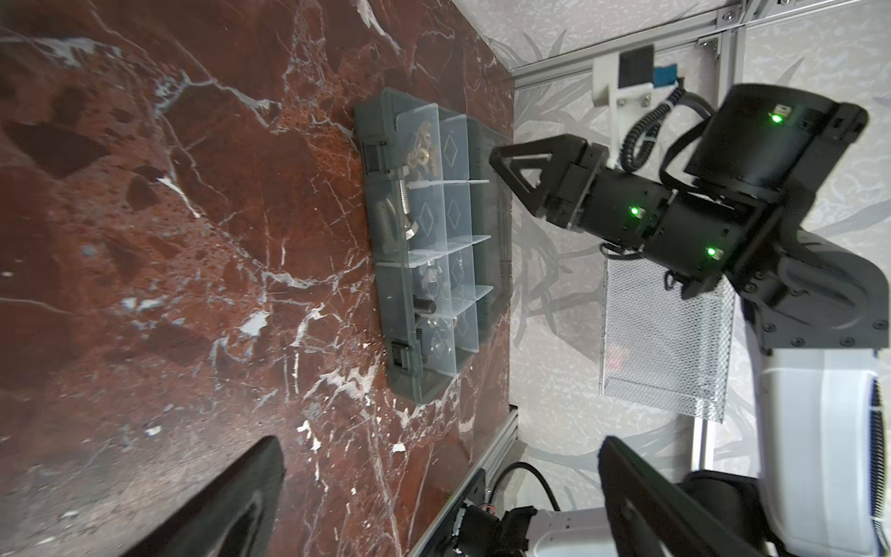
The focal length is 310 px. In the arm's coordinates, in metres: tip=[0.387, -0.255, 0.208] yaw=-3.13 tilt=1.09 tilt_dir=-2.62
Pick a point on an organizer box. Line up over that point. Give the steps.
Organizer box: pixel (409, 381)
Where the gripper would land: (178, 361)
Error right in the picture ≈ 0.189 m
Error up in the picture ≈ -0.061 m
Picture right, in the arm's axes = (cos(yaw), sin(yaw)) = (cos(-3.13), sin(-3.13)) = (-1.000, -0.012)
Picture up, in the arm's axes = (-sin(yaw), cos(yaw)) = (0.012, -1.000)
Move = error right * picture right + error up * picture up = 0.189 * (-1.000, -0.012) + (-0.061) * (0.012, -1.000) = (-0.190, 0.059) m
Target = tip + move = (0.387, -0.255) + (-0.190, 0.059) = (0.197, -0.196) m
Length of the move = sqrt((-0.190)^2 + 0.059^2) = 0.199 m
Lined up already (within 0.02 m)? 0.199 >= 0.02, so no
